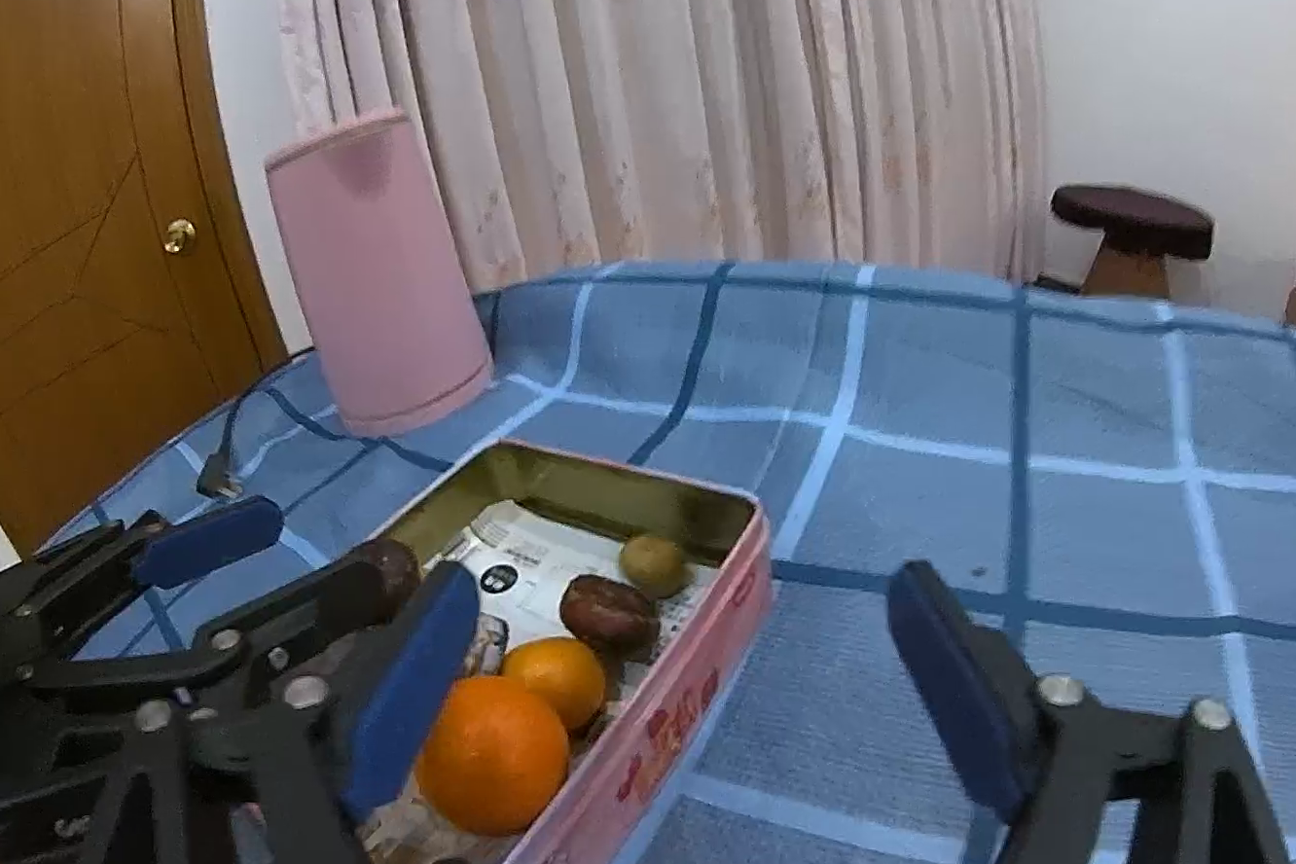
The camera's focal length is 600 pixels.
Given the brown fruit seen at (601, 611) and the orange seen at (493, 756), the farther one from the lens is the brown fruit.
The estimated distance from the orange seen at (493, 756) to the blue checked cloth seen at (1185, 536) is 29.4 cm.
Relative to the camera, the blue checked cloth sits at a depth of 20.0 cm.
A ruler laid along the brown fruit seen at (601, 611) would read about 3.7 cm.
